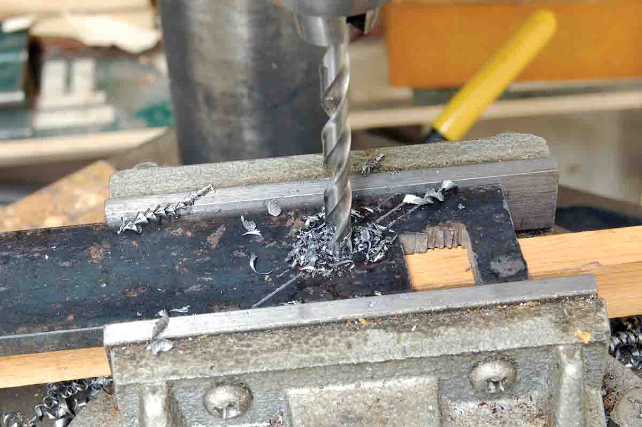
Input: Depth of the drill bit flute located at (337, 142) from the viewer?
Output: Approximately 27.3 cm
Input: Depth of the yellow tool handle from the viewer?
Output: Approximately 40.8 cm
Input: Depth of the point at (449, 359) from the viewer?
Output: Approximately 26.4 cm
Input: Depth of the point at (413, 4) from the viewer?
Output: Approximately 52.4 cm
